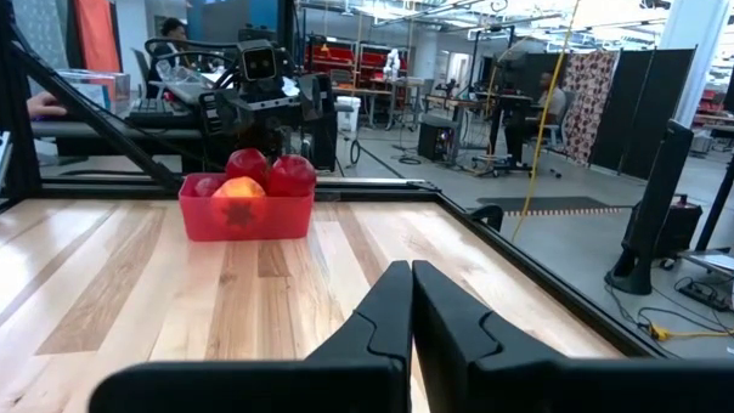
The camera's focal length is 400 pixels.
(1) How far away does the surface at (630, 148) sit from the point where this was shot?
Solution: 4.80 m
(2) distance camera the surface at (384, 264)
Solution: 0.54 m
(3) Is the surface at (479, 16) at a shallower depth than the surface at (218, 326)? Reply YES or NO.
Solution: NO
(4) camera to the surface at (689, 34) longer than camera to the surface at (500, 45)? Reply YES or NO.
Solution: NO
